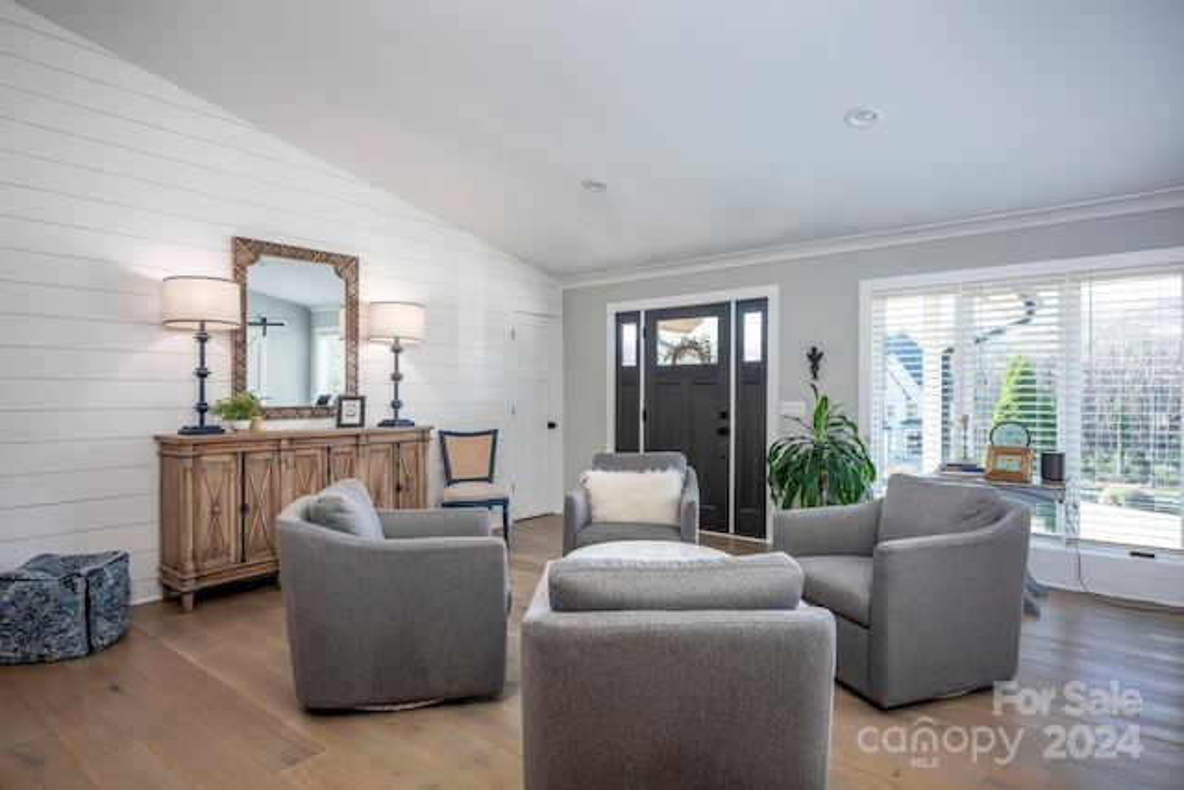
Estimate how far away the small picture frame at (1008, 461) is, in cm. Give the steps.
Endpoints: (985, 464), (1033, 464)
True size ~ 29.0 cm
Size in pixels = 1033 - 985 = 48 px
Focal length ~ 630 px
Depth = focal length * true size / size in pixels = 630 * 29.0 / 48 = 380.6 cm
